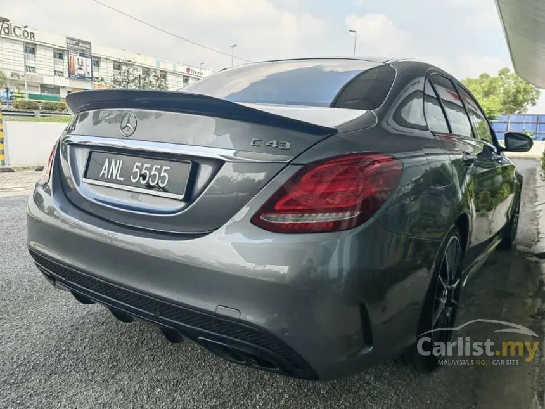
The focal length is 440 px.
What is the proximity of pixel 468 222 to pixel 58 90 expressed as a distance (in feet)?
233

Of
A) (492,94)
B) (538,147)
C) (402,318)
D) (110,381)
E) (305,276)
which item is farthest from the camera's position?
(492,94)

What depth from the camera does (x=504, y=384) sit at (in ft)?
7.20

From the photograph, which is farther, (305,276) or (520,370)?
(520,370)

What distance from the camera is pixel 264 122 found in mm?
1481

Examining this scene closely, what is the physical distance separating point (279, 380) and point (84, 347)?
1004 millimetres

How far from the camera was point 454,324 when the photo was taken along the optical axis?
2504 mm

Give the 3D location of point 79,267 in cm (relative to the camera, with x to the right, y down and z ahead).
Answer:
(-75, 25, 172)

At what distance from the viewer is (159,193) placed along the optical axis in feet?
5.25

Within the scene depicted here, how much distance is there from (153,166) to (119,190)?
0.67 feet

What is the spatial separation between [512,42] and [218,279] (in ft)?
43.7

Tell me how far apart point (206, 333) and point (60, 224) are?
0.79 meters

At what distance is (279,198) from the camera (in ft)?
4.64

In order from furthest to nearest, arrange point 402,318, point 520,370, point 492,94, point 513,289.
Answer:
point 492,94 → point 513,289 → point 520,370 → point 402,318

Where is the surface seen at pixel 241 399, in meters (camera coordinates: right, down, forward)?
(-0.14, 0.84, 1.90)

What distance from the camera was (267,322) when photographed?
4.55ft

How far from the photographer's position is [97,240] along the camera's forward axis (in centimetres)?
166

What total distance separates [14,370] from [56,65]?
71.3 meters

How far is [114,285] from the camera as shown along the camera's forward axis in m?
1.63

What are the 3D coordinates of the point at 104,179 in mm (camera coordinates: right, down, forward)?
(-671, -101, 1768)

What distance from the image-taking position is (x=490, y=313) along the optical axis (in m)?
3.01

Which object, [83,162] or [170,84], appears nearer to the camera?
[83,162]

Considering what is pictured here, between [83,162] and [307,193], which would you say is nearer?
[307,193]
